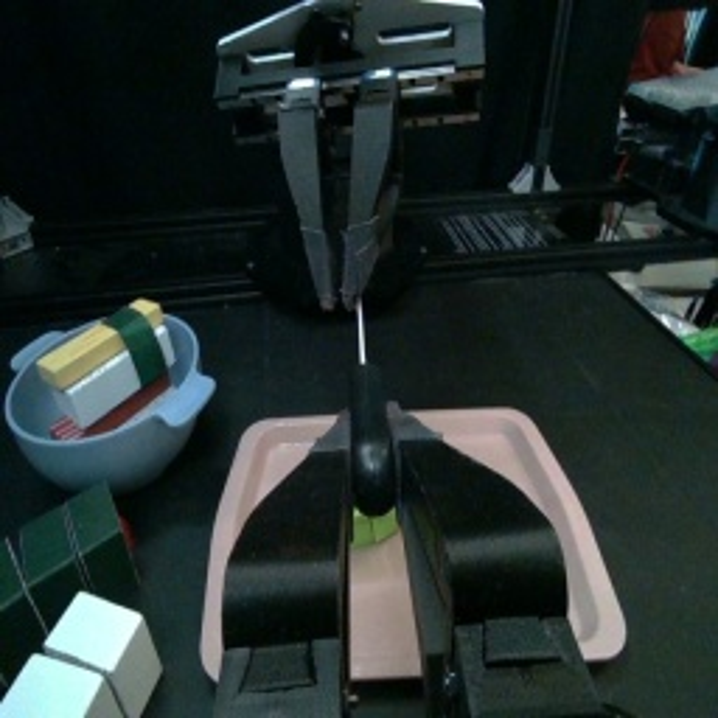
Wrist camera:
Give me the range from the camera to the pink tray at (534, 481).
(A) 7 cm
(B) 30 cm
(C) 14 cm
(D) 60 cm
(B) 30 cm

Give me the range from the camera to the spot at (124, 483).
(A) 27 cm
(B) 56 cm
(A) 27 cm

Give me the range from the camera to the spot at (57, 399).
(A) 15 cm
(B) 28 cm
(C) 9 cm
(B) 28 cm

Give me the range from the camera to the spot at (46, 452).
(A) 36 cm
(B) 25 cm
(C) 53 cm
(B) 25 cm

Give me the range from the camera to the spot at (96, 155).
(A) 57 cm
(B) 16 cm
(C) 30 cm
(A) 57 cm

